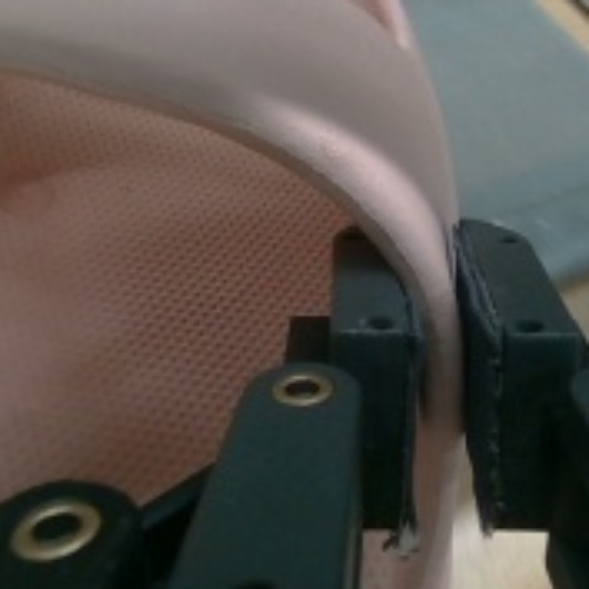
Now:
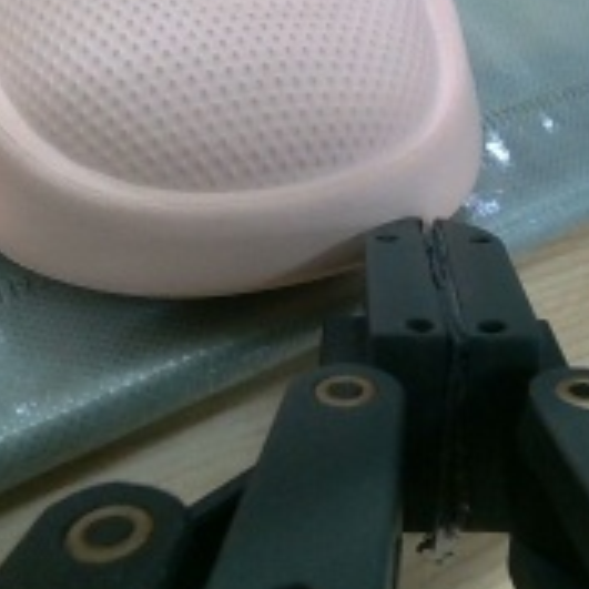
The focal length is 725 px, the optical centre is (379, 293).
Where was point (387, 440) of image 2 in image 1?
on the gripper
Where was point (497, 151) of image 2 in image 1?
hidden
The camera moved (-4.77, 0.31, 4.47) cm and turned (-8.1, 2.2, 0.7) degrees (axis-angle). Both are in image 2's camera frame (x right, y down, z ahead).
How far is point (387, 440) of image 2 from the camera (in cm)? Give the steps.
Same point in image 1: it moves with the camera, so can't triangulate
Depth by eye ≈ 6.5 cm
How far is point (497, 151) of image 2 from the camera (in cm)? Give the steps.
Same point in image 1: hidden, so can't triangulate
Depth by eye ≈ 14.3 cm
